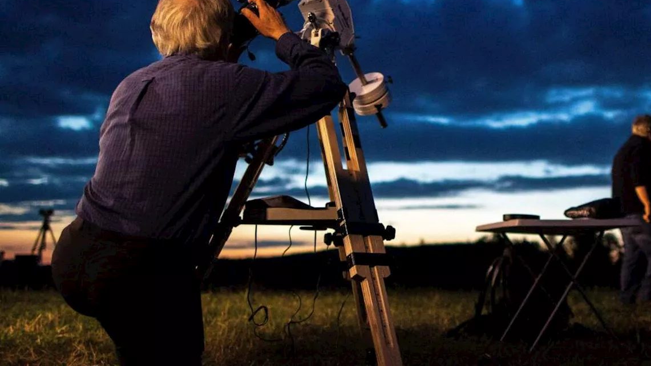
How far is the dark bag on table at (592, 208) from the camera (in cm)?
469.9
